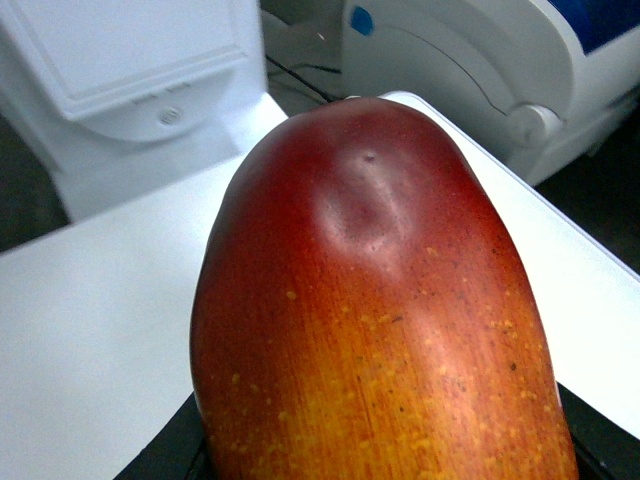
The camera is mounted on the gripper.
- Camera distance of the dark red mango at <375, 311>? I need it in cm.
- 6.0 centimeters.
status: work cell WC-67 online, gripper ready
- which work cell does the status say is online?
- the status says work cell WC-67 is online.
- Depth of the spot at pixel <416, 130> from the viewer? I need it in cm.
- 7.7 centimeters.
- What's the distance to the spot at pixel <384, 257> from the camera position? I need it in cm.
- 6.2 centimeters.
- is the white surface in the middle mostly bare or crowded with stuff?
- the white surface is mostly bare.
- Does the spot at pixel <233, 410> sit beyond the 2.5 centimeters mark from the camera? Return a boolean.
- True
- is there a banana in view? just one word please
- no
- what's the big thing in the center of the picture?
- it looks like a mango.
